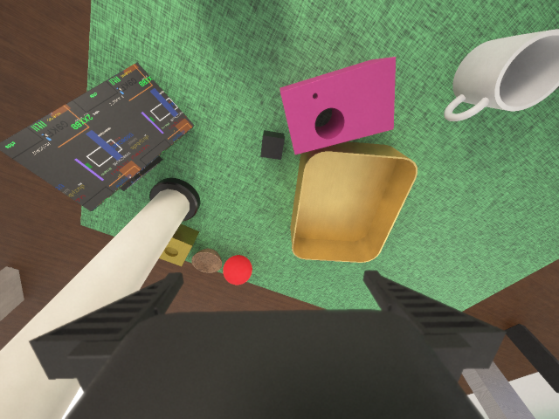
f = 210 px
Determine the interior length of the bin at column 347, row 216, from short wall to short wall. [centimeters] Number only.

22

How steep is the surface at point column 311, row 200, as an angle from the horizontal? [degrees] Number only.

0

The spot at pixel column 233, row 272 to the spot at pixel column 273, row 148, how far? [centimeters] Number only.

28

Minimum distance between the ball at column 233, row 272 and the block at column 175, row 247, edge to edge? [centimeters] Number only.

8

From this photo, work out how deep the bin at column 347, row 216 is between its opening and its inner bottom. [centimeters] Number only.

6

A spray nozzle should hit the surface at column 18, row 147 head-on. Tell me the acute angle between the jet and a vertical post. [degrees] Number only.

45

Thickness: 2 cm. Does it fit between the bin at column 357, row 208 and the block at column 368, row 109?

No.

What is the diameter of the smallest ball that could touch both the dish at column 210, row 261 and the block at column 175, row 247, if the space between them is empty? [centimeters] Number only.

1

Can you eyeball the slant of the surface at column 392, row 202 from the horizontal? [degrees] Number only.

90

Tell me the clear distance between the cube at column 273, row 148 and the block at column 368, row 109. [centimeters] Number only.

1

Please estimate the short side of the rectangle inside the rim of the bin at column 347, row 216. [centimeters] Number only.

17

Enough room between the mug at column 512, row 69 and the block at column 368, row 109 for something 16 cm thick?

No.

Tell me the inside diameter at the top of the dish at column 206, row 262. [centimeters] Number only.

7

